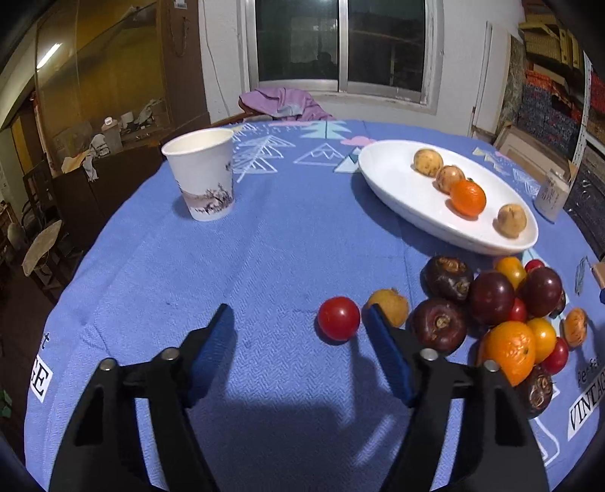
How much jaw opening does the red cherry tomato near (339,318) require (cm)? Approximately 2.6cm.
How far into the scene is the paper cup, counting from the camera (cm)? The camera is 17.8cm from the paper cup.
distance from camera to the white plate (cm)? The depth is 25.3cm.
